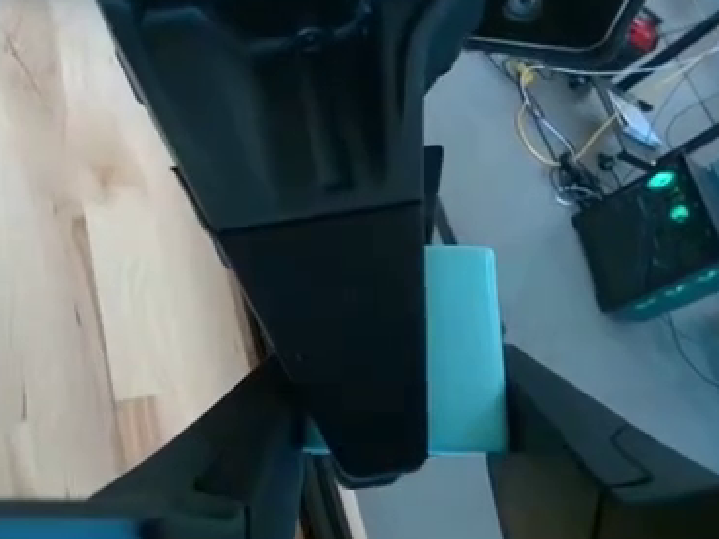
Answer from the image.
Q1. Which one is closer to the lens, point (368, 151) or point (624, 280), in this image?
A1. point (368, 151)

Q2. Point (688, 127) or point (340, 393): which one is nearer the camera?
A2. point (340, 393)

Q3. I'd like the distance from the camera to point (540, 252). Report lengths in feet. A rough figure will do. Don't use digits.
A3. eight feet

